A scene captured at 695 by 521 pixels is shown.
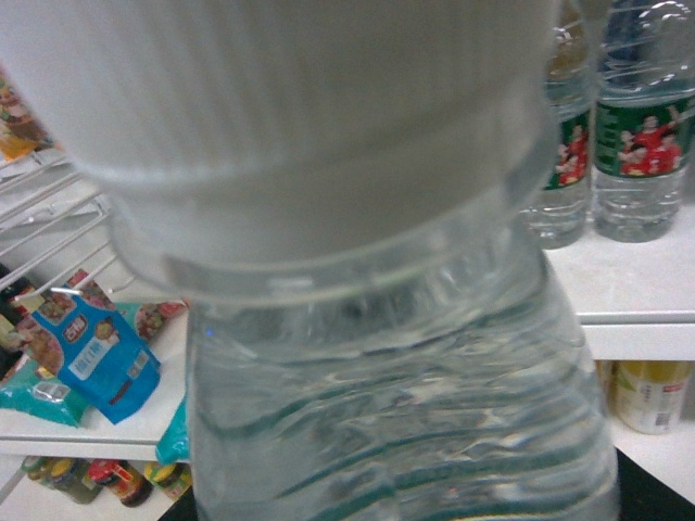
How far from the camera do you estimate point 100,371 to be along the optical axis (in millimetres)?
636

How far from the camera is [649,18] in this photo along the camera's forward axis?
0.276 meters

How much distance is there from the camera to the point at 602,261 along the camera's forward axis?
1.197ft

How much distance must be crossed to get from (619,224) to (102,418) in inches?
30.19

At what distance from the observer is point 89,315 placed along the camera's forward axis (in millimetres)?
639

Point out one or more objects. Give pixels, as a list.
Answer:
- water bottle [391,358]

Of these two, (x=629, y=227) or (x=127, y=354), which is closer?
(x=629, y=227)

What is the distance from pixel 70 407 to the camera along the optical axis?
67.2 cm

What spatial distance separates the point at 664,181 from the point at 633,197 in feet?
0.075

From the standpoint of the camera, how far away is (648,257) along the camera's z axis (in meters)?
0.354

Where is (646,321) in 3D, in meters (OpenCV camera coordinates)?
(0.207, 0.037, 0.306)

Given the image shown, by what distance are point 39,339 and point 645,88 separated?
0.708m

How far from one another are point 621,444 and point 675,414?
0.083 m

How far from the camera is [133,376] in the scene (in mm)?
680

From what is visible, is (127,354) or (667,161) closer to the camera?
(667,161)

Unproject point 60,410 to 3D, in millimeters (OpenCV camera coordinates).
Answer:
(-464, 222, 679)

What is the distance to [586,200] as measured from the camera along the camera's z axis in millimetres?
355

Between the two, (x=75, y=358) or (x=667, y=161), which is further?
(x=75, y=358)
